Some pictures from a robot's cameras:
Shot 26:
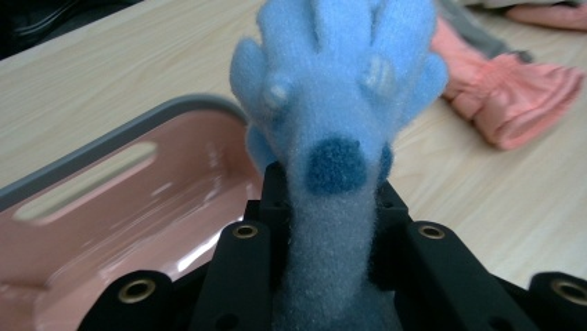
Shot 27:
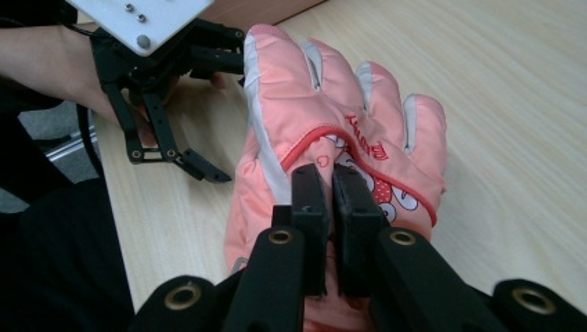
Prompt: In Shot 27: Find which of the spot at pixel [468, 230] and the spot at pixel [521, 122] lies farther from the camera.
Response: spot at pixel [521, 122]

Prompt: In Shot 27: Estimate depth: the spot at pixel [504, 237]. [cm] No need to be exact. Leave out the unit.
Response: 20

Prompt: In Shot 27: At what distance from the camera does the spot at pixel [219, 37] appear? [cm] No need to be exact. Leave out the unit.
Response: 24

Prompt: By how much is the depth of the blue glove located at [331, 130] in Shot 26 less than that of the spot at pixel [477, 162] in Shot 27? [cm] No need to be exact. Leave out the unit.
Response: 15

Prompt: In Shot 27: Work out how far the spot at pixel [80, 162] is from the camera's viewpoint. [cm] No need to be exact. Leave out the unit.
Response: 94

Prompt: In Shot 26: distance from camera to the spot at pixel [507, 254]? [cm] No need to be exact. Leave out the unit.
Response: 23

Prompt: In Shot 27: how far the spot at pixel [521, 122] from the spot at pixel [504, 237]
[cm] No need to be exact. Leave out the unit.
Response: 10

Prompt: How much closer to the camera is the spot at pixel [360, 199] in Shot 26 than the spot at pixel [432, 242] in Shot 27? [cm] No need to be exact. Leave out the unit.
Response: 13

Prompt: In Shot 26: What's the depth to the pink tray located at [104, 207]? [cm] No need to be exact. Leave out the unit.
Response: 20

